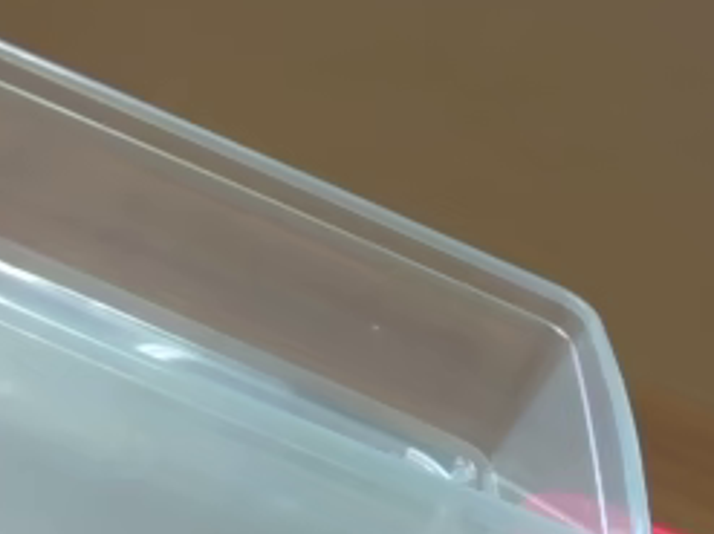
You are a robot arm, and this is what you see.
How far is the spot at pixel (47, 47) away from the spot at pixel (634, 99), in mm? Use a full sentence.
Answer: The vector from the spot at pixel (47, 47) to the spot at pixel (634, 99) has a length of 365 millimeters.
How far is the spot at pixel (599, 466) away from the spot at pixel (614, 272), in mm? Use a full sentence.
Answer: The vector from the spot at pixel (599, 466) to the spot at pixel (614, 272) has a length of 323 millimeters.
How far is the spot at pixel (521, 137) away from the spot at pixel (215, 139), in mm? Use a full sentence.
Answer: The vector from the spot at pixel (521, 137) to the spot at pixel (215, 139) has a length of 243 millimeters.
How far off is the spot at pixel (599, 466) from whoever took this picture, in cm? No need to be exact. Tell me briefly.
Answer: The spot at pixel (599, 466) sits 31 centimeters from the camera.
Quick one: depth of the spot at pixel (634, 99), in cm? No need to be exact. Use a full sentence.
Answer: The spot at pixel (634, 99) has a depth from the camera of 57 centimeters.
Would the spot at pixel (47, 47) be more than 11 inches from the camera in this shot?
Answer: yes
